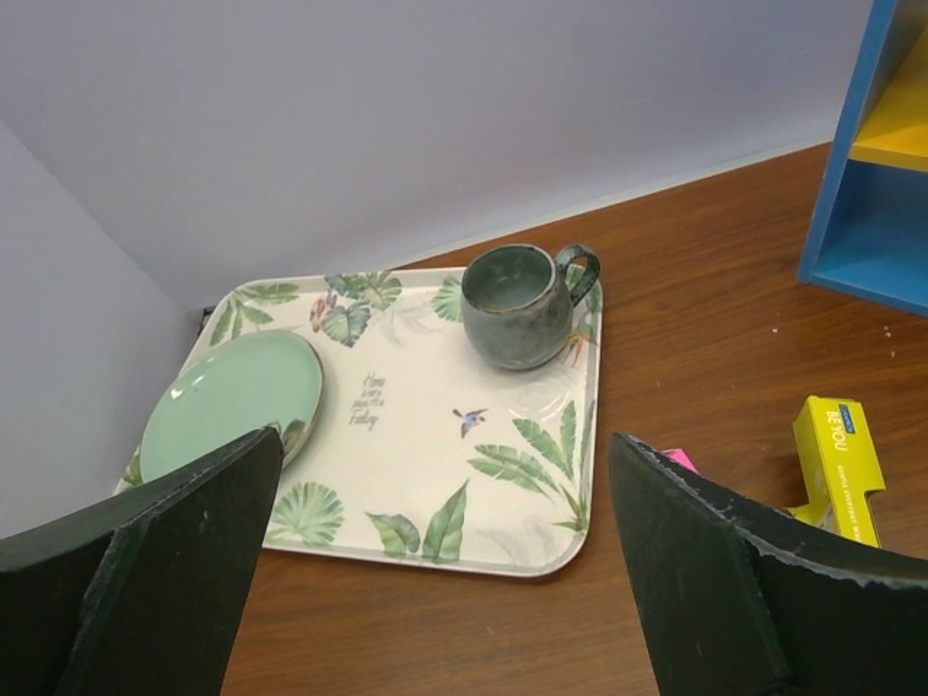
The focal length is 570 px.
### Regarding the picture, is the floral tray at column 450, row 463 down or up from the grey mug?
down

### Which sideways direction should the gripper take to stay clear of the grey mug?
left

